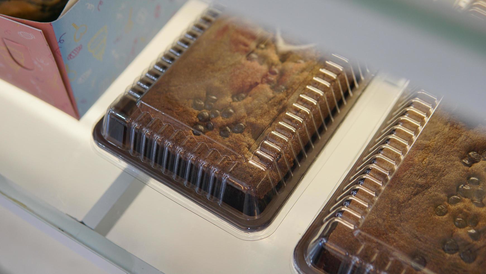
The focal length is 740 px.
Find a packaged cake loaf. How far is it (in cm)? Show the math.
Location: (231, 116)
Edge pixels: (99, 145), (372, 75)
Apparent size = sqrt((372 - 99)^2 + (145 - 75)^2) = 282 px
Physical size ≈ 19.0 cm
Distance = focal length * physical size / apparent size = 740 * 19.0 / 282 = 49.9 cm
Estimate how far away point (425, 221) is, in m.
0.455
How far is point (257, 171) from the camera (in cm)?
47.2
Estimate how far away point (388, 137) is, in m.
0.489
